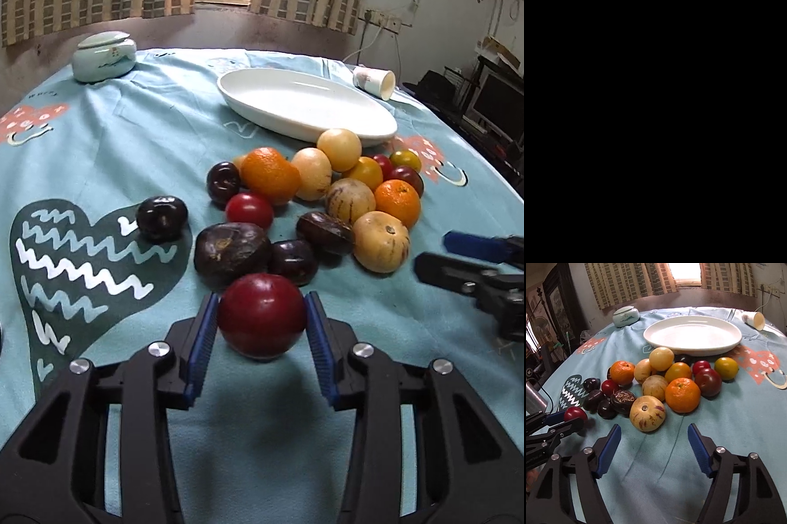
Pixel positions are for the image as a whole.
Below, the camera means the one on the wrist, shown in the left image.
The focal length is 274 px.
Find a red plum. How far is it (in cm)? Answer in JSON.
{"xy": [262, 320], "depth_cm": 10.5}
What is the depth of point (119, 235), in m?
0.173
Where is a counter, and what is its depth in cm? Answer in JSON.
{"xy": [127, 124], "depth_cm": 27.8}
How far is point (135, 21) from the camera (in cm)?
78.9
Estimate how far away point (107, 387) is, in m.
0.060
